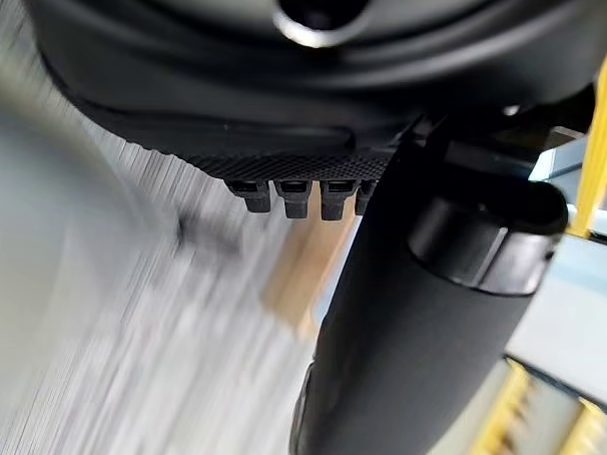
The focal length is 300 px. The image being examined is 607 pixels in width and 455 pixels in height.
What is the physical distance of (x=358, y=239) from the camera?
70 mm

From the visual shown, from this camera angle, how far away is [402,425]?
0.071 m

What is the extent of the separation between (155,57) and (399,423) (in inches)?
3.49

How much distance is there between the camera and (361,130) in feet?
0.179

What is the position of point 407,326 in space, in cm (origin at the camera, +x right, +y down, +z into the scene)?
(2.2, 2.1, 6.1)

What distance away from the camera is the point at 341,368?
0.243 ft

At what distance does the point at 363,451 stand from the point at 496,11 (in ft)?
0.312

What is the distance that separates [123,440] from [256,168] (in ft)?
3.920

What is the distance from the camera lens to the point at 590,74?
44mm

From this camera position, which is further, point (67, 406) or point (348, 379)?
point (67, 406)

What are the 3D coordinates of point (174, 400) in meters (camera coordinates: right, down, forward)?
(-0.424, 0.573, 1.007)

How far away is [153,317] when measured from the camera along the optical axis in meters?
0.806

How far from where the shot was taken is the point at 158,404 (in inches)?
37.95

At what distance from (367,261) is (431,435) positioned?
1.89 inches

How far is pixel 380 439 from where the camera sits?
7.4 cm

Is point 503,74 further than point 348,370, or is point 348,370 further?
point 348,370

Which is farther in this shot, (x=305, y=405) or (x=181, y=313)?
(x=181, y=313)

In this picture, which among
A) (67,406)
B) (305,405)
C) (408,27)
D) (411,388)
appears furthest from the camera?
(67,406)

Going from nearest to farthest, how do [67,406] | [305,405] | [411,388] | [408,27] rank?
[408,27], [411,388], [305,405], [67,406]

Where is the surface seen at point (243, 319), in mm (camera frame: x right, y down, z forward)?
(-208, 325, 1068)

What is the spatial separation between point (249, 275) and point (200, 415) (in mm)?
630

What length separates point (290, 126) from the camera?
0.180ft
